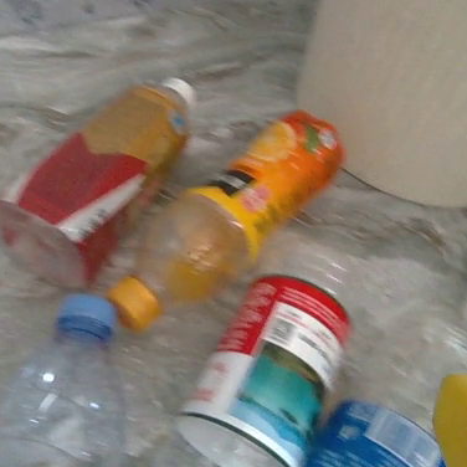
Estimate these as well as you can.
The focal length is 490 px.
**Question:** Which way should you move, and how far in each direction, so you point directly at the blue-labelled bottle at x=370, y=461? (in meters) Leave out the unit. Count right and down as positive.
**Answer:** [+0.081, +0.117]

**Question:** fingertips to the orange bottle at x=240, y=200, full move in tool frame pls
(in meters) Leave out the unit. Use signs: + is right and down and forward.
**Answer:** [+0.031, +0.046, +0.205]

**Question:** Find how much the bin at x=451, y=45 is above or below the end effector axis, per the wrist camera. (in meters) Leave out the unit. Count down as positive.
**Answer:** -0.041

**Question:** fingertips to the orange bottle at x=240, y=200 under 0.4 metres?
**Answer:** yes

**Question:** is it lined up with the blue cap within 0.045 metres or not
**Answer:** no

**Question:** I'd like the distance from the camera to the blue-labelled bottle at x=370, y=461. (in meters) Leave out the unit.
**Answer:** 0.214

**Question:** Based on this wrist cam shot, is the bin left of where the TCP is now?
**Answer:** no

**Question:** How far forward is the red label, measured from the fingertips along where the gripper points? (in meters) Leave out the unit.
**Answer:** 0.205

